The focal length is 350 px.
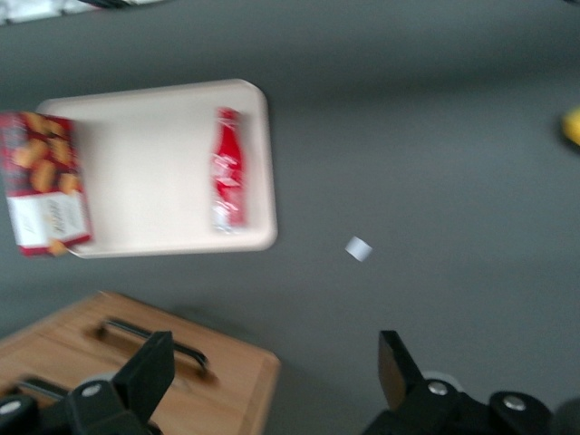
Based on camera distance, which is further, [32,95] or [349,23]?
[32,95]

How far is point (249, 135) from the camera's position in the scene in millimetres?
564

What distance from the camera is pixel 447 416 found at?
83mm

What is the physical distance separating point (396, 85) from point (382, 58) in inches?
1.81

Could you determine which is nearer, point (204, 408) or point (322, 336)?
point (204, 408)

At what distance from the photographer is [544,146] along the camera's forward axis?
529mm

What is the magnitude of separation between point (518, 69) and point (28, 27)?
78.0 cm

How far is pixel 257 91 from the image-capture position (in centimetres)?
55.2

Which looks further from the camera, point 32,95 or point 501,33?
point 32,95

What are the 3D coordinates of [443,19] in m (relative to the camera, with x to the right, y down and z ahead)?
(0.223, -0.296, 0.516)

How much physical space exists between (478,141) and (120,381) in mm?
572

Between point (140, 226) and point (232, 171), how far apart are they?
0.670 feet

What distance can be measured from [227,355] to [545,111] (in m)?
0.63

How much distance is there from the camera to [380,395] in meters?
0.61

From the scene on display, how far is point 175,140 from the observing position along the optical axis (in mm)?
575

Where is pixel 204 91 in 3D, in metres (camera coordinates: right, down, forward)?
(-0.144, -0.204, 0.559)

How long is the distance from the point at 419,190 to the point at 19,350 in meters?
0.59

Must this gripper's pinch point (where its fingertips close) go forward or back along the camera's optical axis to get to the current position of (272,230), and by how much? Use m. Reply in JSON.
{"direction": "forward", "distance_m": 0.428}

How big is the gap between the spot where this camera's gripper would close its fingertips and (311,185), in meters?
0.43

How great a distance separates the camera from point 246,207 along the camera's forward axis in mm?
580

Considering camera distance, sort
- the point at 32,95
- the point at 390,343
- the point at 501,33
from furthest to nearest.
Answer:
the point at 32,95
the point at 501,33
the point at 390,343

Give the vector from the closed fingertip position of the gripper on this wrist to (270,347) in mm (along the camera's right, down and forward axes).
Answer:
(-32, 175, 460)

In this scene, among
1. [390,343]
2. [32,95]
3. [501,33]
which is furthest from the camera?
[32,95]

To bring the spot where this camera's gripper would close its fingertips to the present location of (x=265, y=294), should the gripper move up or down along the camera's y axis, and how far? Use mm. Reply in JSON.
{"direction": "down", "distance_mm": 79}

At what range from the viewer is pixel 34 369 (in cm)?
41.4

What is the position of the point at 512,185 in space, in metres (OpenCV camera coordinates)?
(0.340, -0.051, 0.540)

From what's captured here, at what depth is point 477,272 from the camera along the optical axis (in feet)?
1.85
